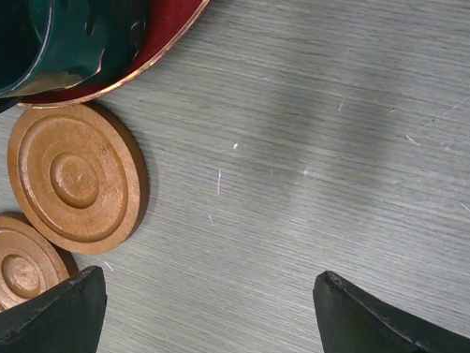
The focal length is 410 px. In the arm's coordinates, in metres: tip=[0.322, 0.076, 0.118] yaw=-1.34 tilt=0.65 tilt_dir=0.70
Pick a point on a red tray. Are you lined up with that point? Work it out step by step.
Red tray: at (165, 28)
Spot straight below the gripper: (270, 209)
Gap right in the image ≈ -0.059 m
Gap up in the image ≈ 0.101 m
Image right, in the arm's axes = (cos(yaw), sin(yaw)) = (cos(-1.34), sin(-1.34)) = (0.229, -0.973)
Image up, in the arm's axes = (-sin(yaw), cos(yaw)) = (0.973, 0.229)
Move = gap right × image right + gap up × image up = -0.059 × (0.229, -0.973) + 0.101 × (0.973, 0.229) = (0.085, 0.081) m
Goal = tip + move = (0.322, 0.076) + (0.085, 0.081) = (0.407, 0.157) m
Distance to move = √(0.085² + 0.081²) = 0.117 m
Lined up (within 0.02 m)? 0.117 ≥ 0.02, so no
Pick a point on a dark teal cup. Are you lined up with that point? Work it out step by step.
Dark teal cup: at (7, 49)
Spot straight below the gripper: (270, 209)
Gap right in the image ≈ -0.140 m
Gap up in the image ≈ 0.091 m
Image right, in the arm's axes = (cos(yaw), sin(yaw)) = (cos(-1.34), sin(-1.34)) = (0.229, -0.973)
Image up, in the arm's axes = (-sin(yaw), cos(yaw)) = (0.973, 0.229)
Move = gap right × image right + gap up × image up = -0.140 × (0.229, -0.973) + 0.091 × (0.973, 0.229) = (0.056, 0.157) m
Goal = tip + move = (0.322, 0.076) + (0.056, 0.157) = (0.378, 0.233) m
Distance to move = √(0.056² + 0.157²) = 0.167 m
Lined up (within 0.02 m)? 0.167 ≥ 0.02, so no
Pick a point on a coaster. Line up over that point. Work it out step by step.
Coaster: at (77, 169)
Spot straight below the gripper: (270, 209)
Gap right in the image ≈ -0.134 m
Gap up in the image ≈ 0.019 m
Image right, in the arm's axes = (cos(yaw), sin(yaw)) = (cos(-1.34), sin(-1.34)) = (0.229, -0.973)
Image up, in the arm's axes = (-sin(yaw), cos(yaw)) = (0.973, 0.229)
Move = gap right × image right + gap up × image up = -0.134 × (0.229, -0.973) + 0.019 × (0.973, 0.229) = (-0.012, 0.135) m
Goal = tip + move = (0.322, 0.076) + (-0.012, 0.135) = (0.310, 0.211) m
Distance to move = √((-0.012)² + 0.135²) = 0.136 m
Lined up already (within 0.02 m)? 0.136 ≥ 0.02, so no
